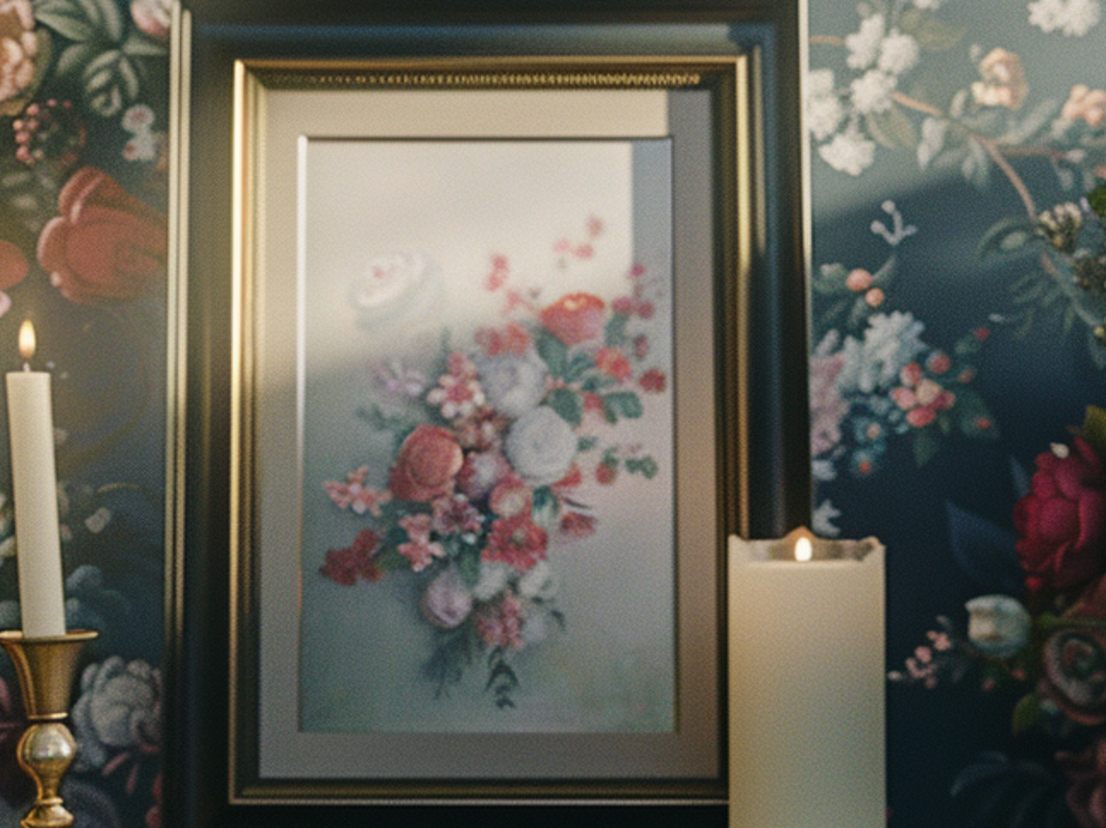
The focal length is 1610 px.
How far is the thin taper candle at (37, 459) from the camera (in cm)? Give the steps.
Edges: (23, 321), (43, 637)
True size ≈ 17.5 cm
Size in pixels = sqrt((43 - 23)^2 + (637 - 321)^2) = 317 px
Depth = focal length * true size / size in pixels = 1610 * 17.5 / 317 = 88.9 cm
